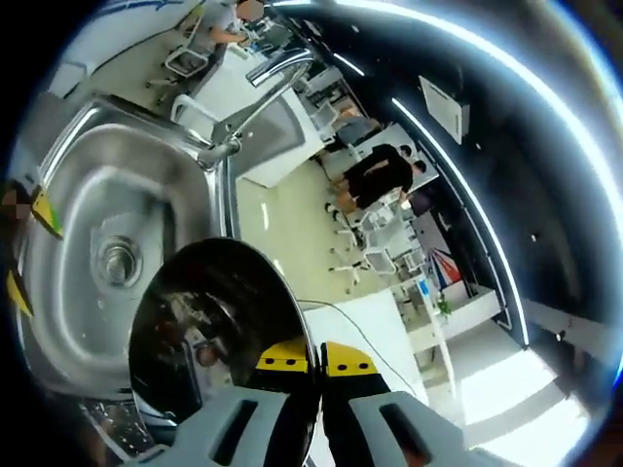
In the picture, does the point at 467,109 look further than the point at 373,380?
Yes

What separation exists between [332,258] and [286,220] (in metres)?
0.800

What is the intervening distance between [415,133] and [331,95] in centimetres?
259.5

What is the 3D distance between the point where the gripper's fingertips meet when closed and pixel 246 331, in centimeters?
8.7

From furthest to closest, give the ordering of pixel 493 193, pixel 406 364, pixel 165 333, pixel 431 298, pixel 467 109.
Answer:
1. pixel 431 298
2. pixel 493 193
3. pixel 467 109
4. pixel 406 364
5. pixel 165 333

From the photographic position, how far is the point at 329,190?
3769mm

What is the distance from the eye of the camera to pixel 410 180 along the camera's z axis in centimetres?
270.4

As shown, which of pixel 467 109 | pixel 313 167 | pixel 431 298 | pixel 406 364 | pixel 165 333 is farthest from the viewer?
pixel 313 167

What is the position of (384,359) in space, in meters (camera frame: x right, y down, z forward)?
(0.265, 0.498, 0.726)

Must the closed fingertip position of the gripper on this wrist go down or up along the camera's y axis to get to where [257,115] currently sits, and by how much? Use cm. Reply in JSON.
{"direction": "up", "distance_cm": 29.1}

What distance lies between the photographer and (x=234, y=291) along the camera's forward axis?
15.8cm

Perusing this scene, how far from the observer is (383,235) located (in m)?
2.205

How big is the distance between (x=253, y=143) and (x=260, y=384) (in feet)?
2.651

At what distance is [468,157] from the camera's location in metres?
2.577

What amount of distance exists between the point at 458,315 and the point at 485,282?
1130 millimetres

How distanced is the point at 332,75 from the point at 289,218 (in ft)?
16.455

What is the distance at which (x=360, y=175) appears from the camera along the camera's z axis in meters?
2.993

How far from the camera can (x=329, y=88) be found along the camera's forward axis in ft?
15.277

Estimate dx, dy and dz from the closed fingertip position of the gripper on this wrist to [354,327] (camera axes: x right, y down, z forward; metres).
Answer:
(0.103, 0.245, 0.530)

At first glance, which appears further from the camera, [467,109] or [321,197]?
[321,197]

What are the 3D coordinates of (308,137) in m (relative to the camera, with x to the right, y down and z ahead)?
(-0.113, -0.870, 1.593)

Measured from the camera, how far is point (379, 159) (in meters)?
2.845

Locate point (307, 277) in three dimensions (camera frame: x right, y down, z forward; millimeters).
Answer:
(-138, 366, 1976)

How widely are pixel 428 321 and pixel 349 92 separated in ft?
18.504

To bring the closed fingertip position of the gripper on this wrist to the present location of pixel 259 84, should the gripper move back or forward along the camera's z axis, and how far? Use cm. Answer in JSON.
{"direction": "forward", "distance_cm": 4.5}

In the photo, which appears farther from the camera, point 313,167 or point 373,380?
point 313,167

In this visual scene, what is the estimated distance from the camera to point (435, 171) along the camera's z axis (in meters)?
3.593
